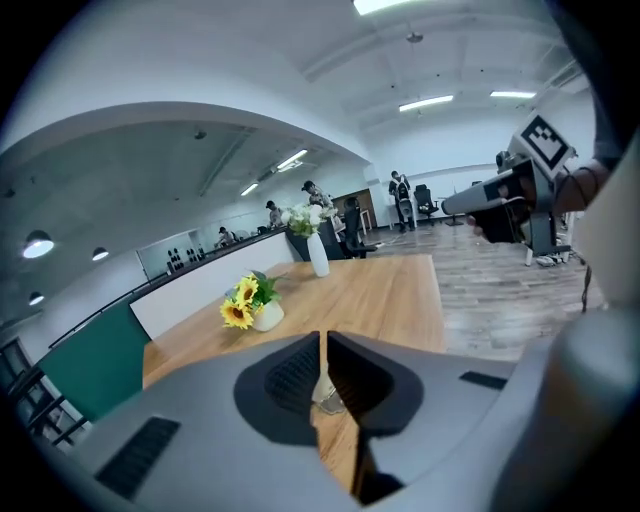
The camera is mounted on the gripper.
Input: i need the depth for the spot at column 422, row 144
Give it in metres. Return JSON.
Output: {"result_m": 3.136}
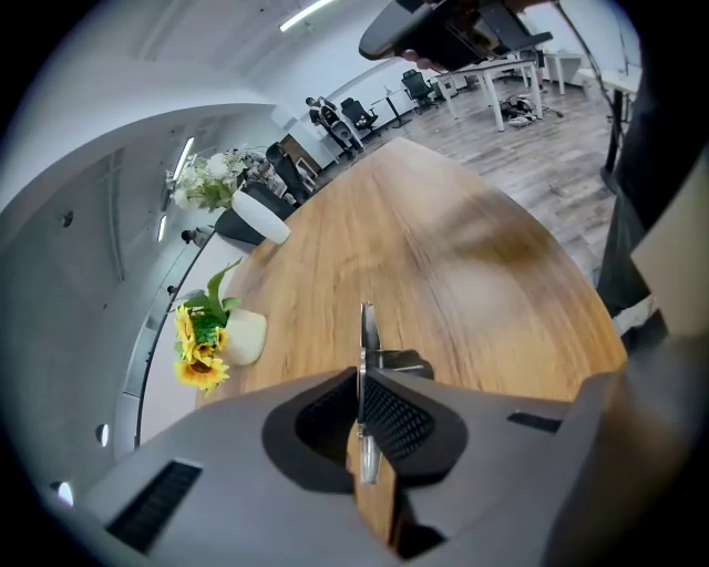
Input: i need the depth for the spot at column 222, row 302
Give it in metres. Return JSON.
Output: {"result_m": 0.251}
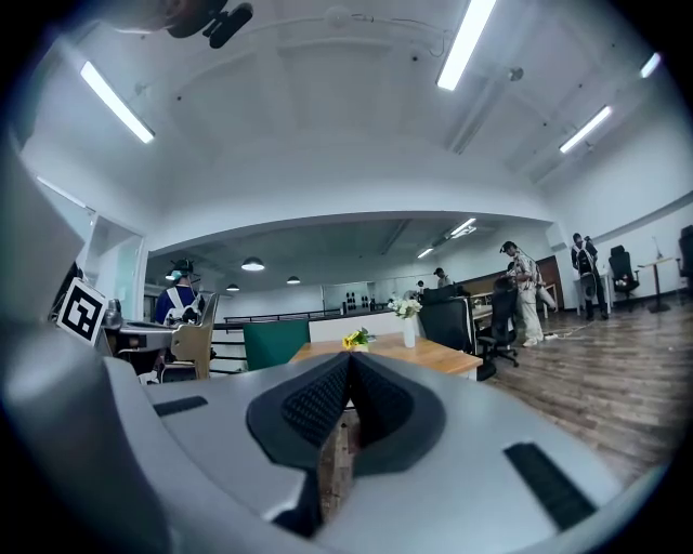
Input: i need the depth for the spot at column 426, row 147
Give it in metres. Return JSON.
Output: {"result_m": 2.183}
